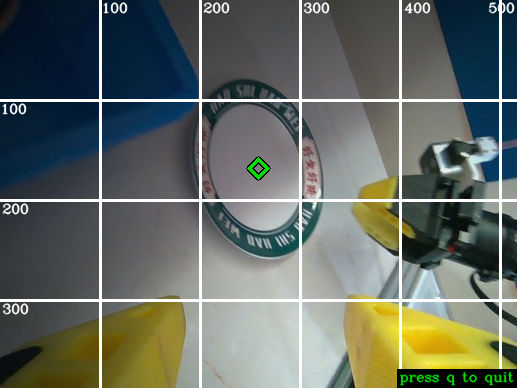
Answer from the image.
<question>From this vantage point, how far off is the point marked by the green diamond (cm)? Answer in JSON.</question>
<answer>{"estimate_cm": 32.6}</answer>
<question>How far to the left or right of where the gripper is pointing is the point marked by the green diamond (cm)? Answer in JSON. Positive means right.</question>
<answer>{"right_cm": -0.3}</answer>
